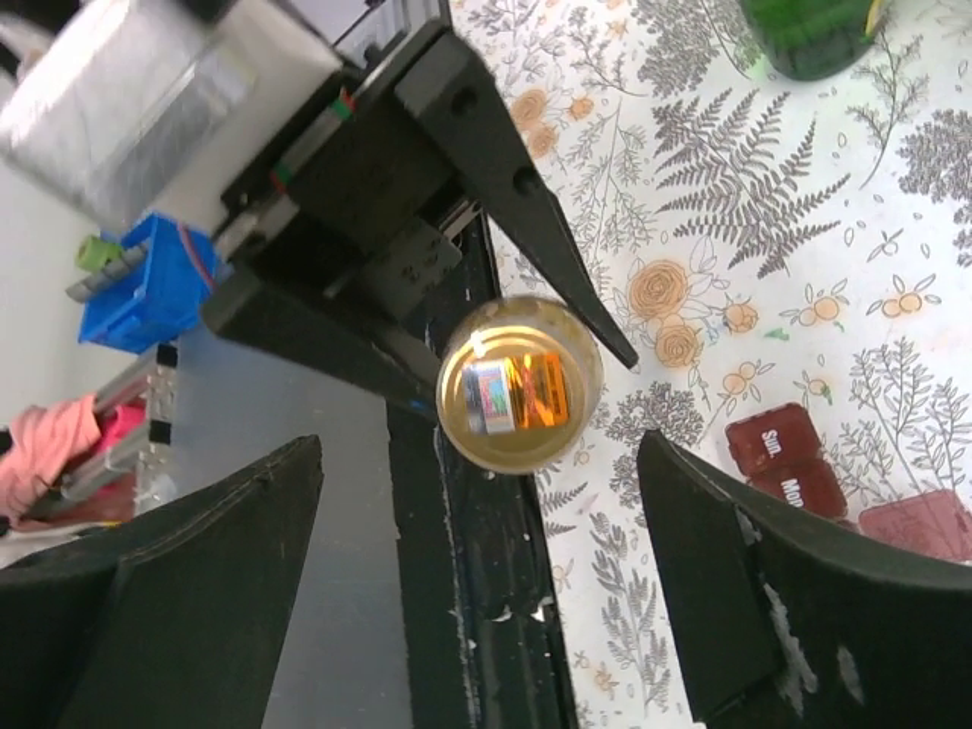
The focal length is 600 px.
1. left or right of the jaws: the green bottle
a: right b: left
a
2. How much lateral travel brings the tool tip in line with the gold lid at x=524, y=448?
Right: 11 millimeters.
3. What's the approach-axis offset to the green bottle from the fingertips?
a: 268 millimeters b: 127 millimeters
a
